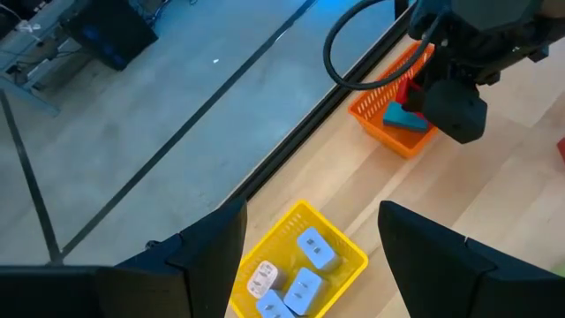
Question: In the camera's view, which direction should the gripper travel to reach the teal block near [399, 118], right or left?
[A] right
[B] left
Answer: A

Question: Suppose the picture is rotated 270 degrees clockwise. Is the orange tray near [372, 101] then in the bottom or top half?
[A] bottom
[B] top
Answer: B

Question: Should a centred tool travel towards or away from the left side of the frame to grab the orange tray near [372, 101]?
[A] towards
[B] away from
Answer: B

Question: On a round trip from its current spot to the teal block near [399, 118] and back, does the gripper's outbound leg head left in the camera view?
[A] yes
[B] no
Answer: B

